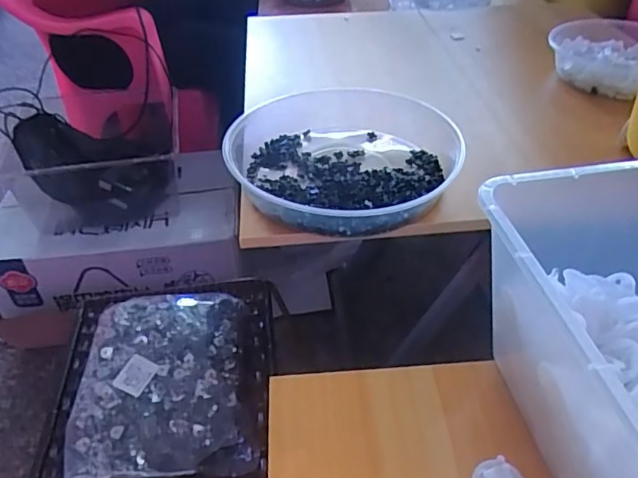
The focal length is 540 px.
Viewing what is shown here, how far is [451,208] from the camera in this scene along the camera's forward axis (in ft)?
1.791

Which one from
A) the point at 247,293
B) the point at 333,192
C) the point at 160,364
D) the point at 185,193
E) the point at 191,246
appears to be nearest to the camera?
the point at 333,192

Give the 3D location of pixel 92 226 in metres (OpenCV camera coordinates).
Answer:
(-0.437, -0.024, 1.064)

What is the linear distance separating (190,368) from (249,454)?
11.1 cm

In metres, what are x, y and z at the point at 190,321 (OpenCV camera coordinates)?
(-0.148, 0.094, 0.632)

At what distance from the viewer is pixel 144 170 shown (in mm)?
1119

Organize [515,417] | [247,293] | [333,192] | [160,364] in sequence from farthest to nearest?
[247,293] > [160,364] > [333,192] > [515,417]

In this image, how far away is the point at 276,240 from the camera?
0.495 metres

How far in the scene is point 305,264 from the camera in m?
1.238

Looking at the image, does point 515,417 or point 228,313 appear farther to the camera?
point 228,313

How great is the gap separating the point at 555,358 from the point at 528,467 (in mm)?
91

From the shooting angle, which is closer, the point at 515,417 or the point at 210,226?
the point at 515,417

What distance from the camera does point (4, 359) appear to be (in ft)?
3.685

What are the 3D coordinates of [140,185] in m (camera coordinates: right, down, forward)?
(-0.358, -0.107, 1.100)

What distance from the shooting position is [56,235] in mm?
1059

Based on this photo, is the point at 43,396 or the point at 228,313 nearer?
the point at 228,313

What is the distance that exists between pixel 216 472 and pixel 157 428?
2.99 inches

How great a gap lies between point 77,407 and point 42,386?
55.2cm

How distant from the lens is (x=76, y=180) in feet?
3.472

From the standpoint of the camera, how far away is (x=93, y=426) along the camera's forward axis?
22.21 inches

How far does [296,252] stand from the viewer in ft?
4.083

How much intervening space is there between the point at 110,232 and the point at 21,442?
395 mm

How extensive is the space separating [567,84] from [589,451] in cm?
70.9
